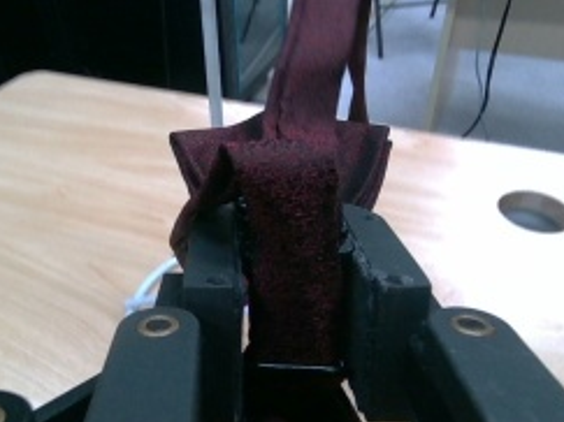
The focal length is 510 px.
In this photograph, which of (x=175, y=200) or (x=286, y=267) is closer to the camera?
(x=286, y=267)

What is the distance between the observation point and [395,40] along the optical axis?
2354mm

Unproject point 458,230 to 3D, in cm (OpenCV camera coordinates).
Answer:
(11.9, 1.4, 35.3)

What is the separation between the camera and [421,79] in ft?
6.614

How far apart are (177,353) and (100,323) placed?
258 millimetres

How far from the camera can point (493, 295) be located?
1.010 ft

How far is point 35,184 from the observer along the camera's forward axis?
1.384ft

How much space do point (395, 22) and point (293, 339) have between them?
2669 millimetres

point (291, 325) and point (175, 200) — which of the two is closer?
point (291, 325)

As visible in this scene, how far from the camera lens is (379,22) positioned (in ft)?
8.329

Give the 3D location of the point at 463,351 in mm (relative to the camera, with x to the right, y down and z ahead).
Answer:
(23, 18, 67)

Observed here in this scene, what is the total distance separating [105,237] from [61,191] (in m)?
0.083

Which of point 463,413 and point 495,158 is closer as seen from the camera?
point 463,413

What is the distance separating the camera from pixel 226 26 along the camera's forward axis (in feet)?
5.123

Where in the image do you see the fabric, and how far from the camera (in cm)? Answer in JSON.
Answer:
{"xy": [288, 223], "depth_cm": 8.8}

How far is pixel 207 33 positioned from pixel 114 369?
16.7 cm

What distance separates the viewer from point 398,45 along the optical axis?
230.5 centimetres

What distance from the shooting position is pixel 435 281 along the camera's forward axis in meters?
0.317
